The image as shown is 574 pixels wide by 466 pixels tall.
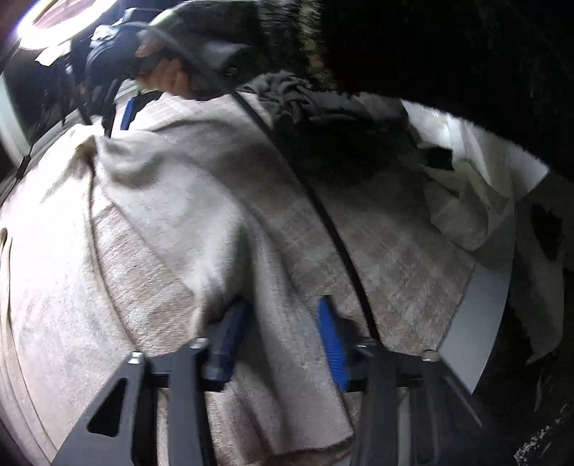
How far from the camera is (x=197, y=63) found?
10.3cm

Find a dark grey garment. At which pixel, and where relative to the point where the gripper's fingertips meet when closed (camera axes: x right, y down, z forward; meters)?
(312,104), offset (0.027, -0.173, 0.061)

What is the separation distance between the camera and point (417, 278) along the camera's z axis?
0.513 feet

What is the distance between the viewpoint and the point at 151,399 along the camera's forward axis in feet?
0.177

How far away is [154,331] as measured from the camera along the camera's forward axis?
116 millimetres

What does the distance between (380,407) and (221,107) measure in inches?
13.15

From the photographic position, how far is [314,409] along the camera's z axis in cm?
10.4

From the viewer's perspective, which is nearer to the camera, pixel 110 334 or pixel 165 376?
pixel 165 376

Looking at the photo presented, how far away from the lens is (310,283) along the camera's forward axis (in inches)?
5.64

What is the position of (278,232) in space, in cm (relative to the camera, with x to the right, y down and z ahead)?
(-0.5, -0.7, 16.3)

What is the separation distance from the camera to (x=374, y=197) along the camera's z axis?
0.192m

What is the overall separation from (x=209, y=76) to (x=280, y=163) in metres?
0.109

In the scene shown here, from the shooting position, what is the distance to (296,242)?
15.9cm

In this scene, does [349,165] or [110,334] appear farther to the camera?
[349,165]

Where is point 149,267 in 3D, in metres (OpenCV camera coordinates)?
(-0.097, 0.019, 0.136)

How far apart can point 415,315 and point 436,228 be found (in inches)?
3.85

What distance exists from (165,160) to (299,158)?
0.130m

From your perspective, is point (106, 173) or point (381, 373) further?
point (106, 173)
